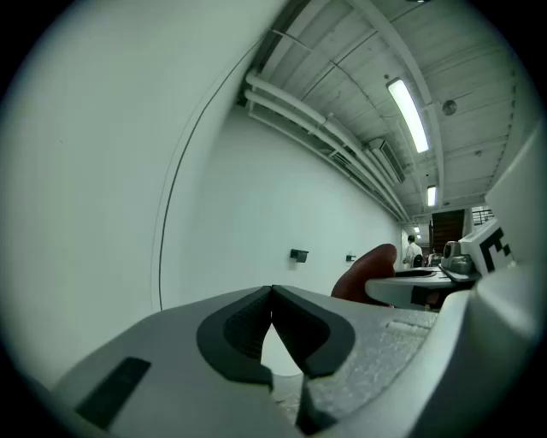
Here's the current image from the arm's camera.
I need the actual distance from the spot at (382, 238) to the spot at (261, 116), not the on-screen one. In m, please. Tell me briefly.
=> The spot at (382, 238) and the spot at (261, 116) are 3.62 m apart.
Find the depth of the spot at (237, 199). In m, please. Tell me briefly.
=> The z-distance from the camera to the spot at (237, 199) is 1.19 m.
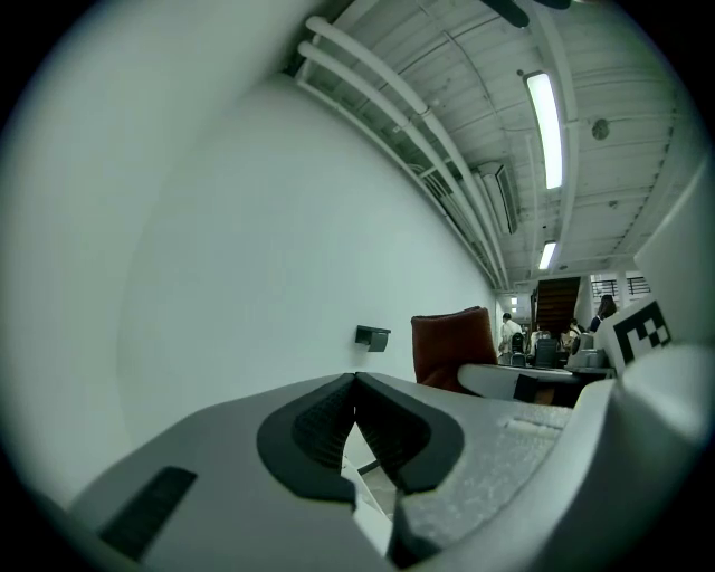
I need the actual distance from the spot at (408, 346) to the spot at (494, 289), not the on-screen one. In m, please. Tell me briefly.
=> The spot at (408, 346) and the spot at (494, 289) are 4.26 m apart.
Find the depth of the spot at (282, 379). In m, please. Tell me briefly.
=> The z-distance from the camera to the spot at (282, 379) is 0.64 m.
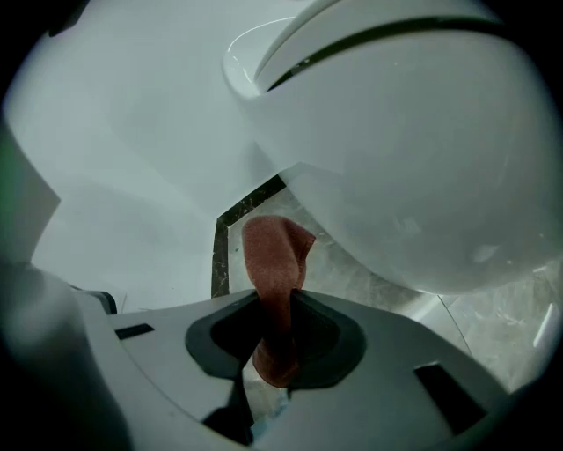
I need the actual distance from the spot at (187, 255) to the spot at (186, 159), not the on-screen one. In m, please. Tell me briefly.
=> The spot at (187, 255) and the spot at (186, 159) are 0.45 m apart.
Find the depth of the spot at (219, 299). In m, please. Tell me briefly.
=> The z-distance from the camera to the spot at (219, 299) is 0.07 m.
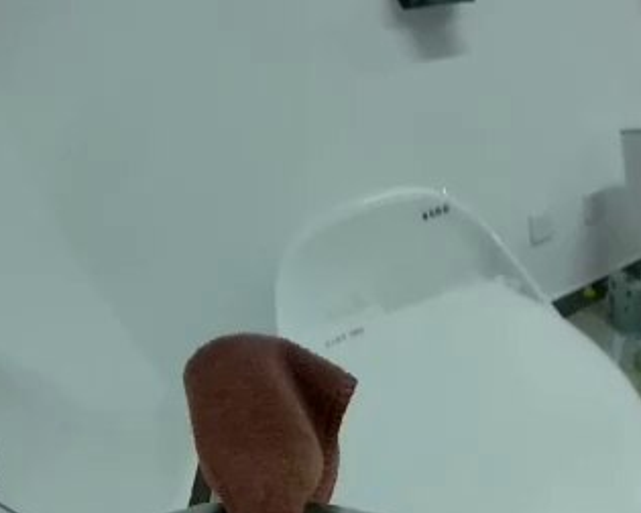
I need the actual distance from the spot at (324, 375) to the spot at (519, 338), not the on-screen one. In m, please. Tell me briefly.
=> The spot at (324, 375) and the spot at (519, 338) are 0.34 m apart.
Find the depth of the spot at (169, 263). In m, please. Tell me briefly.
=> The z-distance from the camera to the spot at (169, 263) is 0.79 m.
